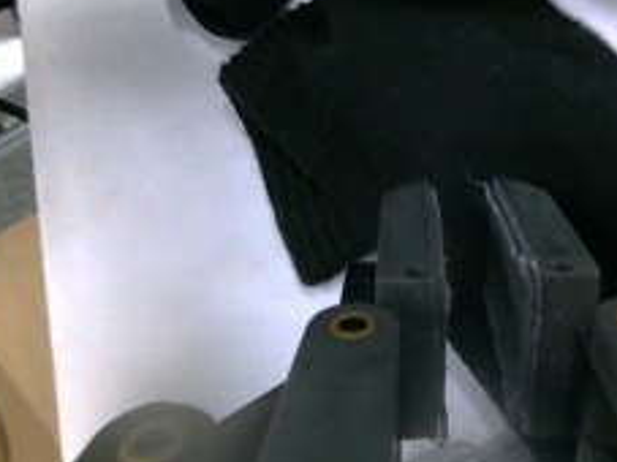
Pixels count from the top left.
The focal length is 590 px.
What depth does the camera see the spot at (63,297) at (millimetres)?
162
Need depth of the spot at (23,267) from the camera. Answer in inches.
11.7
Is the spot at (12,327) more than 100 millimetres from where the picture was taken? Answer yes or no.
yes
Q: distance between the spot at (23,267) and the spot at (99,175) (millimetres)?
142
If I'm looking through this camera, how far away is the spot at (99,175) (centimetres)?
17.9
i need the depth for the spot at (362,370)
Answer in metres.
0.058
